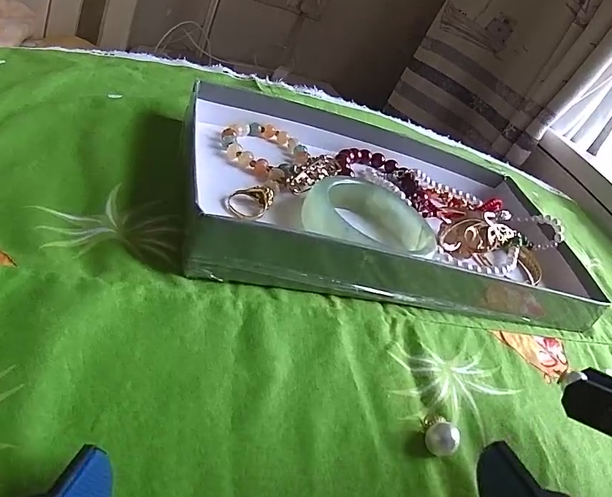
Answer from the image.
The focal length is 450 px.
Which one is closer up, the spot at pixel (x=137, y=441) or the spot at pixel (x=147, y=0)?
the spot at pixel (x=137, y=441)
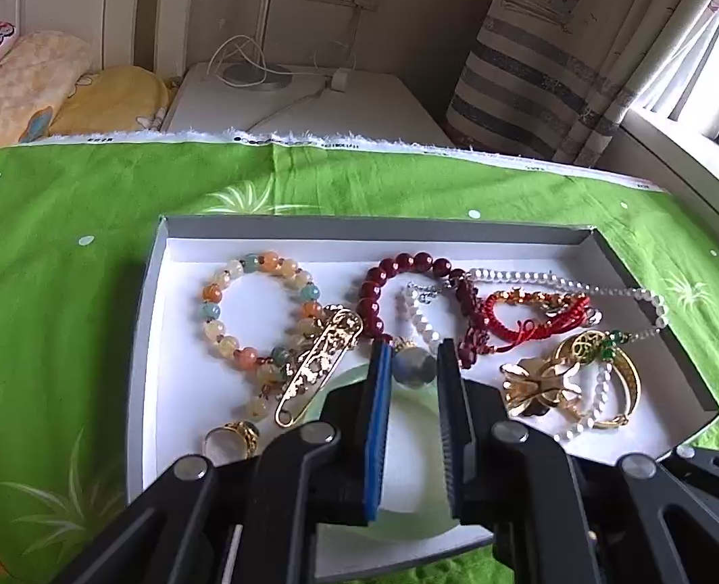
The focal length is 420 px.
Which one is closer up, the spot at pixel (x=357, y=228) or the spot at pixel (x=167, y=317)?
the spot at pixel (x=167, y=317)
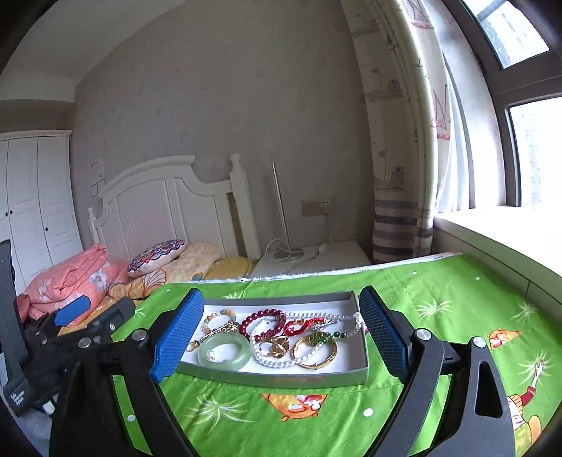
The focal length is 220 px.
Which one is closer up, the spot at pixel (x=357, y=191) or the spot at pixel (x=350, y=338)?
the spot at pixel (x=350, y=338)
